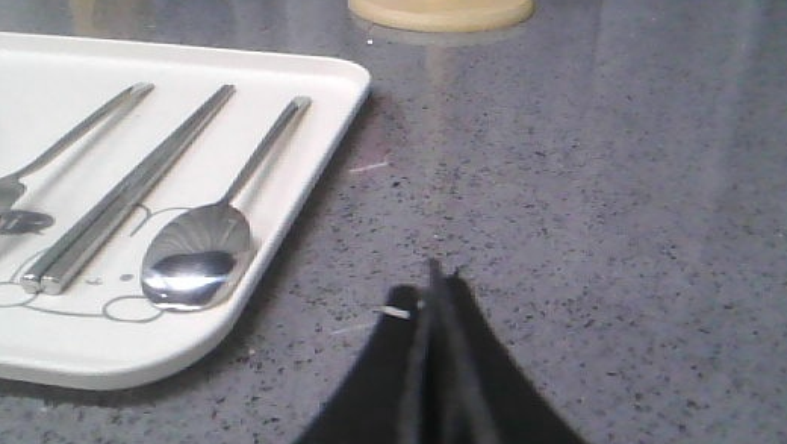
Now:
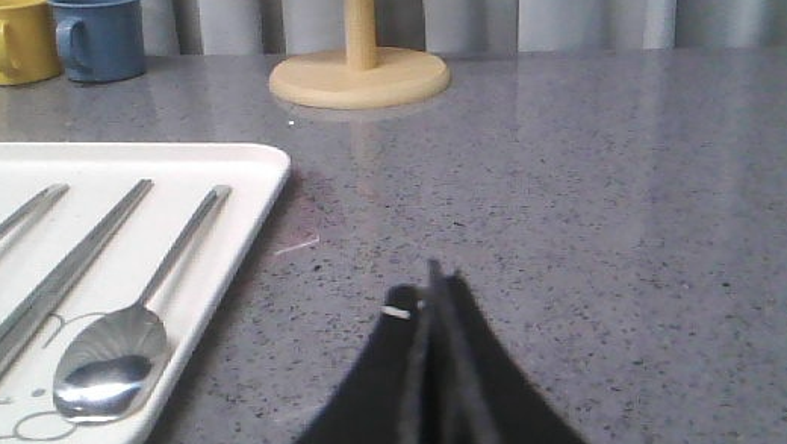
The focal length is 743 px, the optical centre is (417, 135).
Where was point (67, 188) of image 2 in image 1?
[152, 87]
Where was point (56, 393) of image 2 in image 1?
[143, 279]
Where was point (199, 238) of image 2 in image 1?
[279, 146]
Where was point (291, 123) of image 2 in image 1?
[369, 42]
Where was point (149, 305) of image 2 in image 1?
[233, 203]
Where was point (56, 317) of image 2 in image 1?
[143, 208]
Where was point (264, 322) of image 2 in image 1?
[343, 231]
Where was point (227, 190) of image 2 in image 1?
[308, 101]
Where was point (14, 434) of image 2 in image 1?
[103, 313]
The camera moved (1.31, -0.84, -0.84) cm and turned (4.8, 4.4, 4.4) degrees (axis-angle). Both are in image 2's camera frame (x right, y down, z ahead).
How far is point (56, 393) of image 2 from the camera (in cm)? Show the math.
Match in image 1: (143, 279)
Lens distortion: small
Corrected for the turn = (143, 279) rotated by (-4.8, -4.4, -4.4) degrees = (84, 375)
Parallax in x = 84 - 56 = 28 px
Pixels from centre = 84 - 417 = -333 px
Depth = (focal length * move right - pixels from centre * move ahead) / parallax = (743 * 1.31 - (-333) * (-0.84)) / 28 = (973.33 - 279.72) / 28 = 693.61 / 28 = 24.8 cm
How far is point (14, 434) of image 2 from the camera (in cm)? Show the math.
Match in image 1: (103, 313)
Lens distortion: small
Corrected for the turn = (103, 313) rotated by (-4.8, -4.4, -4.4) degrees = (42, 416)
Parallax in x = 42 - 14 = 28 px
Pixels from centre = 42 - 417 = -375 px
Depth = (focal length * move right - pixels from centre * move ahead) / parallax = (743 * 1.31 - (-375) * (-0.84)) / 28 = (973.33 - 315) / 28 = 658.33 / 28 = 23.5 cm
